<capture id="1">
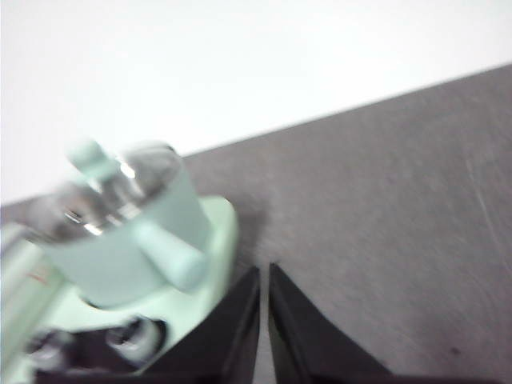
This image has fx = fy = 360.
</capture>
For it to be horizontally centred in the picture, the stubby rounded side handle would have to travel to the right.
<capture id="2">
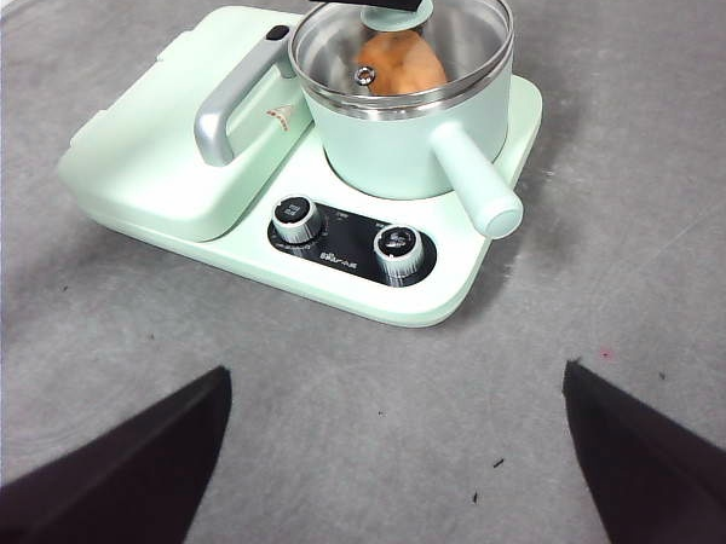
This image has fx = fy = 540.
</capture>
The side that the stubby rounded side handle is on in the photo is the right.
